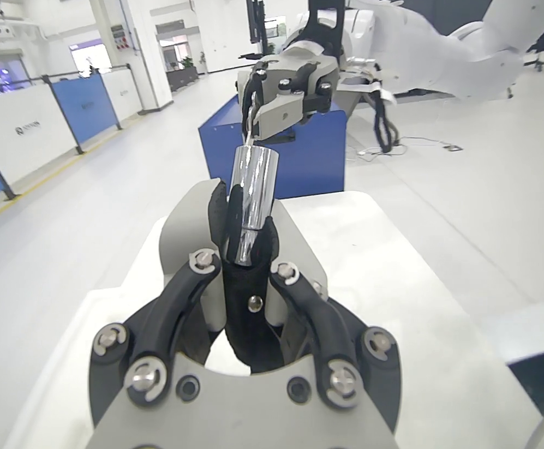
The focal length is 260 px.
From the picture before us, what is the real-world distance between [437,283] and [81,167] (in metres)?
4.078

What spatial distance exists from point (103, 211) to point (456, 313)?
2.428 m

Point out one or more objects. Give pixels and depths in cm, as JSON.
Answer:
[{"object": "chrome cylinder", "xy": [252, 201], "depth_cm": 11.2}]

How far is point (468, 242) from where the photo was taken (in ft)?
4.729

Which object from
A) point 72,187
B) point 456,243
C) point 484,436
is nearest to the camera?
point 484,436

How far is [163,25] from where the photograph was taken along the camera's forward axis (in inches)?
223.22

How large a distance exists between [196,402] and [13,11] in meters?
8.045

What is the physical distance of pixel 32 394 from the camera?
0.309m

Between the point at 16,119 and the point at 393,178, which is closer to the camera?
the point at 393,178

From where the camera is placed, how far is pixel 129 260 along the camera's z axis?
61.18 inches

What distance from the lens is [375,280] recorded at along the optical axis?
0.482m

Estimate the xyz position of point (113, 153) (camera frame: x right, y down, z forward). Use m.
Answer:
(-2.306, -1.029, 3.511)

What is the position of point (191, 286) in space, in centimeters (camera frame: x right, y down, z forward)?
(-2.6, 2.0, 8.5)

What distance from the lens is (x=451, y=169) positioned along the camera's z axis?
2.097 metres

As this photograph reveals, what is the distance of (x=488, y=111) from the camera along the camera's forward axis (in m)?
3.128

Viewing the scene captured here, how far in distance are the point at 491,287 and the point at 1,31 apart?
24.886ft

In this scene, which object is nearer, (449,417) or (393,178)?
(449,417)

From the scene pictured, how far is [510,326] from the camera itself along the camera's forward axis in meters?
0.664
